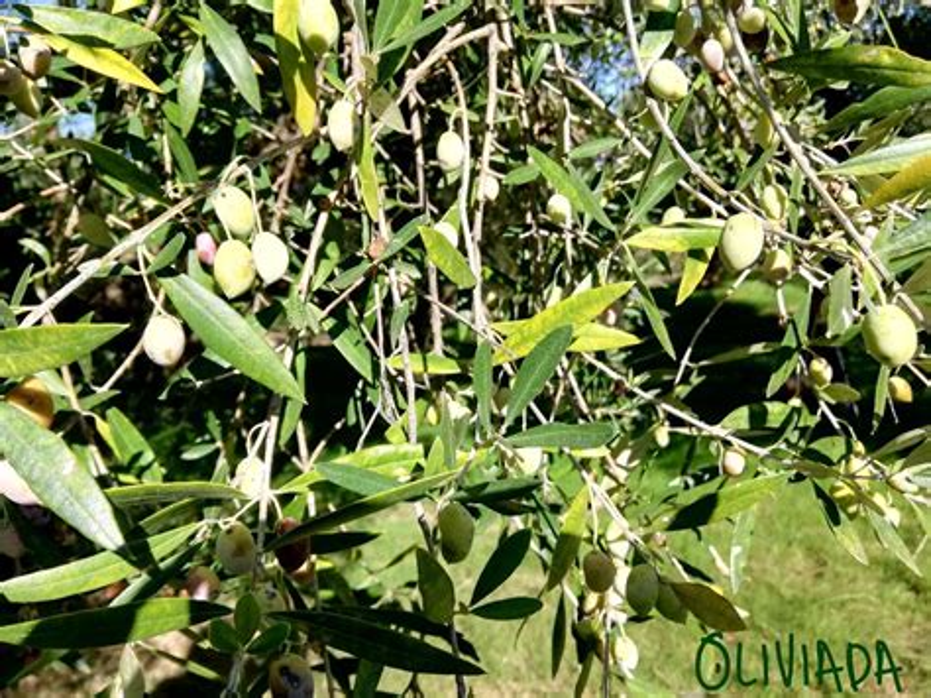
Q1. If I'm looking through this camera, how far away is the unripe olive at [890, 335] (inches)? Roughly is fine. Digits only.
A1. 18

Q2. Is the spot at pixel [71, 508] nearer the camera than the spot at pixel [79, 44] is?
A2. yep

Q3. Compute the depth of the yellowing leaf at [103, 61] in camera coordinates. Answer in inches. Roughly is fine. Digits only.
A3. 20

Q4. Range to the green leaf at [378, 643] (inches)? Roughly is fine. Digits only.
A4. 18

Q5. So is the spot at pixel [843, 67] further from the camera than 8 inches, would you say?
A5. yep

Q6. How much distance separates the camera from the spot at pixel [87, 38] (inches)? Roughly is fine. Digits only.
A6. 20

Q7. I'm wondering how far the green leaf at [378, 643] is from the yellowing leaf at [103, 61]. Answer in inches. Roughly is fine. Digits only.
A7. 9

